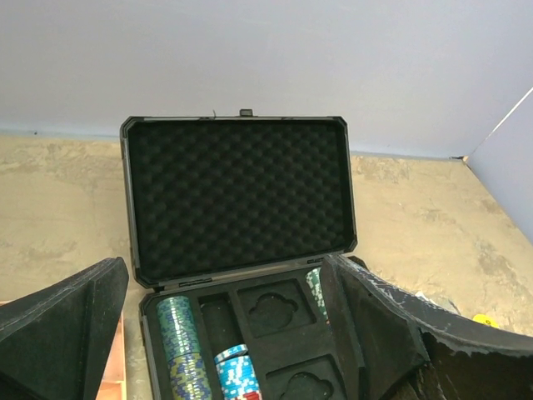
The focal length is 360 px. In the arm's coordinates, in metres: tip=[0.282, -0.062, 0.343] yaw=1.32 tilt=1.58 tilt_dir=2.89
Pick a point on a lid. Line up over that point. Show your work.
Lid: pixel (239, 181)
Where the gripper would land: below the picture
Error right in the picture ≈ 0.054 m
Error up in the picture ≈ 0.281 m
Picture right, in the arm's axes = (cos(yaw), sin(yaw)) = (cos(1.32), sin(1.32)) = (0.248, 0.969)
Picture up, in the arm's axes = (-sin(yaw), cos(yaw)) = (-0.969, 0.248)
Move = error right · picture right + error up · picture up = 0.054 · (0.248, 0.969) + 0.281 · (-0.969, 0.248) = (-0.259, 0.122) m
New position = tip + move = (0.282, -0.062) + (-0.259, 0.122) = (0.023, 0.060) m
Length of the move = √((-0.259)² + 0.122²) = 0.286 m
Lined up before the move (within 0.02 m)? 0.286 ≥ 0.02, so no
